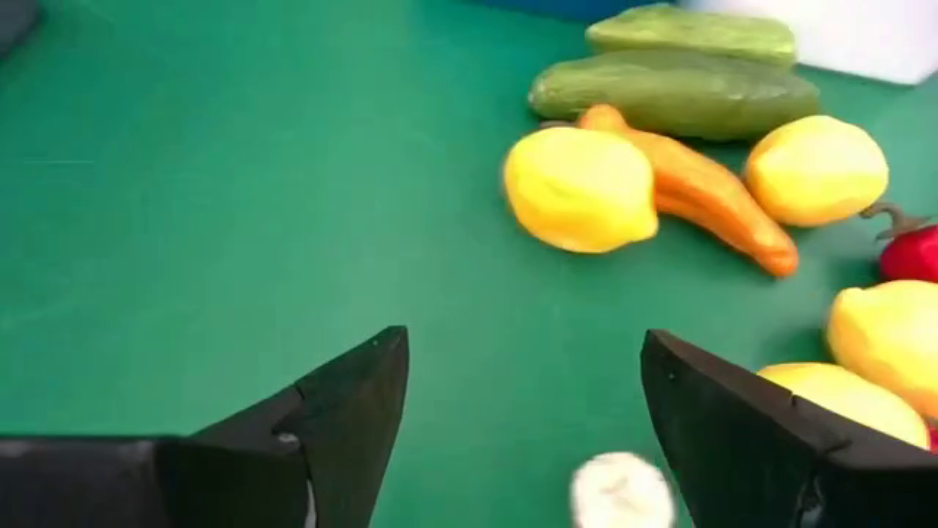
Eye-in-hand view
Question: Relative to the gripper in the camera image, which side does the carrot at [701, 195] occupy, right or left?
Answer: right

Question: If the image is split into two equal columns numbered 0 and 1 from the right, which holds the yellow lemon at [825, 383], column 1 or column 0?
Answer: column 0

